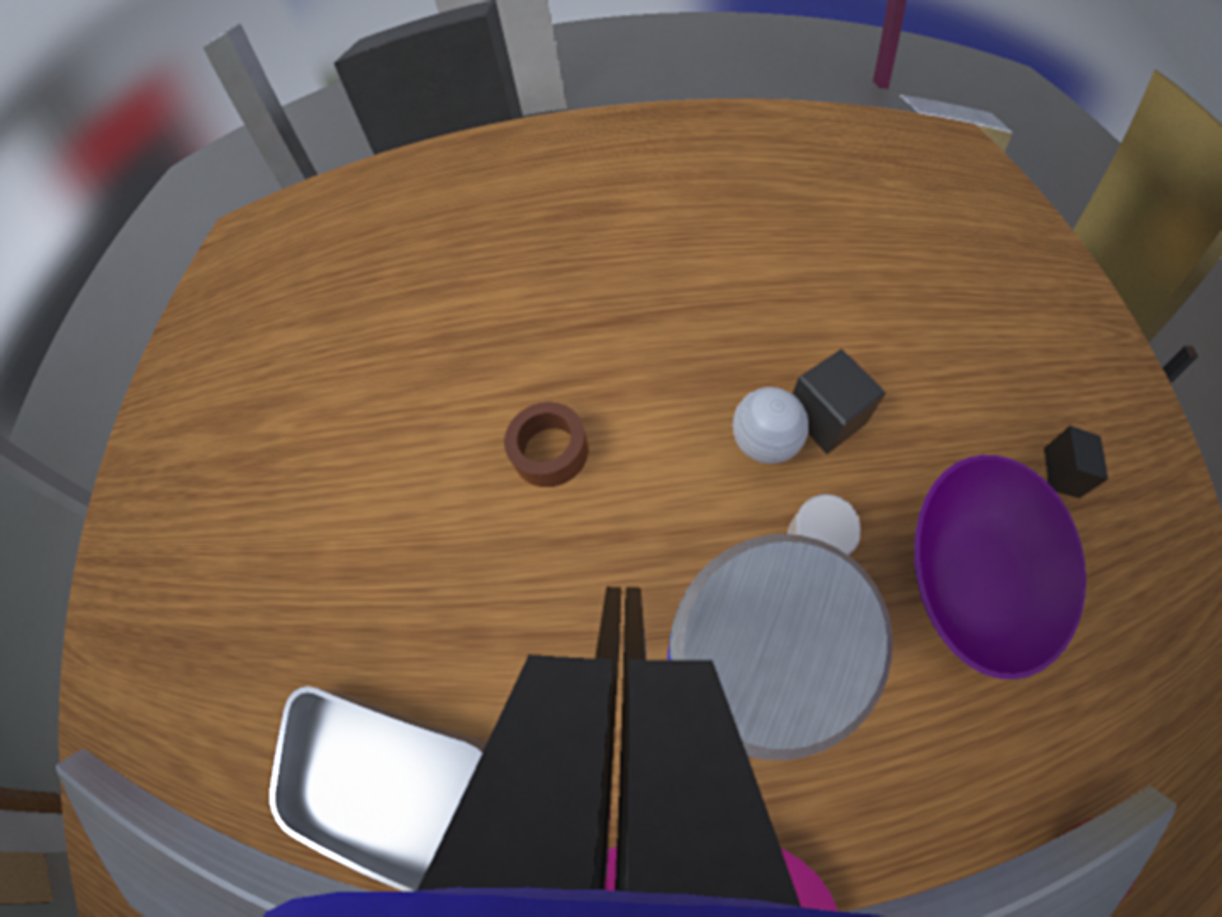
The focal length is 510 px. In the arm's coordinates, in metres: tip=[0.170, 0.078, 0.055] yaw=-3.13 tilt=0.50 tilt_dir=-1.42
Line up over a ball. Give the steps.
Ball: at (769, 425)
Spot straight below the gripper: (640, 646)
Offset right in the picture ≈ 0.067 m
Offset up in the picture ≈ 0.107 m
Picture right, in the arm's axes = (cos(yaw), sin(yaw)) = (cos(-3.13), sin(-3.13)) = (-1.000, -0.012)
Picture up, in the arm's axes = (-sin(yaw), cos(yaw)) = (0.012, -1.000)
Move = offset right × picture right + offset up × picture up = 0.067 × (-1.000, -0.012) + 0.107 × (0.012, -1.000) = (-0.066, -0.108) m
New position = tip + move = (0.170, 0.078) + (-0.066, -0.108) = (0.104, -0.030) m
Distance to move = √((-0.066)² + (-0.108)²) = 0.127 m
Lined up before moving (within 0.02 m)? 0.127 ≥ 0.02, so no
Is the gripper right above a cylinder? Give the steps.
Cylinder: at (829, 522)
Spot straight below the gripper: (640, 646)
Offset right in the picture ≈ 0.098 m
Offset up in the picture ≈ 0.059 m
Picture right, in the arm's axes = (cos(yaw), sin(yaw)) = (cos(-3.13), sin(-3.13)) = (-1.000, -0.012)
Picture up, in the arm's axes = (-sin(yaw), cos(yaw)) = (0.012, -1.000)
Move = offset right × picture right + offset up × picture up = 0.098 × (-1.000, -0.012) + 0.059 × (0.012, -1.000) = (-0.097, -0.060) m
New position = tip + move = (0.170, 0.078) + (-0.097, -0.060) = (0.073, 0.018) m
Distance to move = √((-0.097)² + (-0.060)²) = 0.114 m
Lined up (within 0.02 m)? 0.114 ≥ 0.02, so no
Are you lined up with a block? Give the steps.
Block: at (837, 399)
Spot straight below the gripper: (640, 646)
Offset right in the picture ≈ 0.108 m
Offset up in the picture ≈ 0.124 m
Picture right, in the arm's axes = (cos(yaw), sin(yaw)) = (cos(-3.13), sin(-3.13)) = (-1.000, -0.012)
Picture up, in the arm's axes = (-sin(yaw), cos(yaw)) = (0.012, -1.000)
Move = offset right × picture right + offset up × picture up = 0.108 × (-1.000, -0.012) + 0.124 × (0.012, -1.000) = (-0.107, -0.125) m
New position = tip + move = (0.170, 0.078) + (-0.107, -0.125) = (0.063, -0.047) m
Distance to move = √((-0.107)² + (-0.125)²) = 0.165 m
Lined up (within 0.02 m)? 0.165 ≥ 0.02, so no
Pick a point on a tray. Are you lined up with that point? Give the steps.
Tray: at (369, 783)
Spot straight below the gripper: (640, 646)
Offset right in the picture ≈ -0.148 m
Offset up in the picture ≈ -0.094 m
Picture right, in the arm's axes = (cos(yaw), sin(yaw)) = (cos(-3.13), sin(-3.13)) = (-1.000, -0.012)
Picture up, in the arm's axes = (-sin(yaw), cos(yaw)) = (0.012, -1.000)
Move = offset right × picture right + offset up × picture up = -0.148 × (-1.000, -0.012) + (-0.094) × (0.012, -1.000) = (0.147, 0.096) m
New position = tip + move = (0.170, 0.078) + (0.147, 0.096) = (0.317, 0.174) m
Distance to move = √(0.147² + 0.096²) = 0.176 m
Lined up (within 0.02 m)? 0.176 ≥ 0.02, so no
